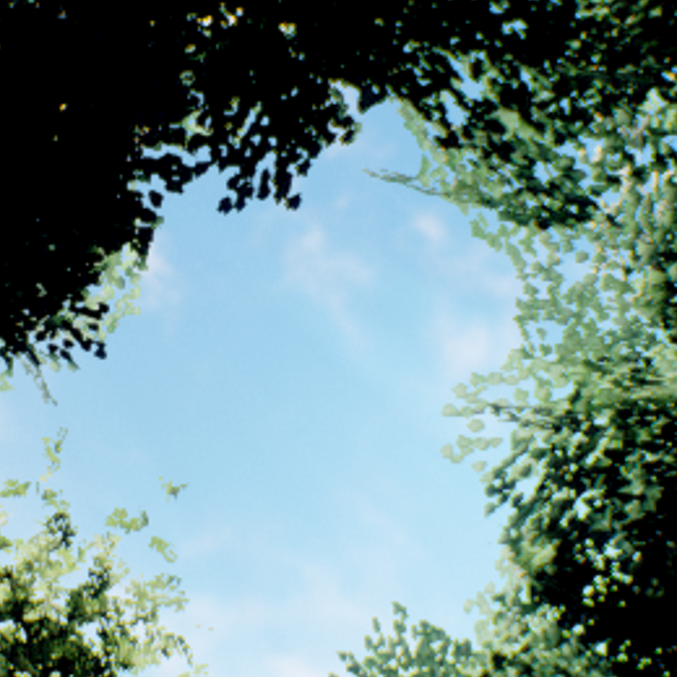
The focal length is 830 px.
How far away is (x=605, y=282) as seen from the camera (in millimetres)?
23605

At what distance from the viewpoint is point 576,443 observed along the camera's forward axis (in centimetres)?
1919

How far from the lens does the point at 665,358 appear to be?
18317 millimetres

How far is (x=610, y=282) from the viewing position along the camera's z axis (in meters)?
23.5

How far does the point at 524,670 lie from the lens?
19712 mm

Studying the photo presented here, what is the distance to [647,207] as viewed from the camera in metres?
17.8

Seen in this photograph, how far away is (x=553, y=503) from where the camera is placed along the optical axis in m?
18.5

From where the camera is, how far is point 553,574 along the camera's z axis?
19272 mm

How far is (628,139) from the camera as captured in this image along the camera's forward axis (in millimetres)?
17480

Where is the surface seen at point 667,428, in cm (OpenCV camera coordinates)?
(565, 158, 1691)
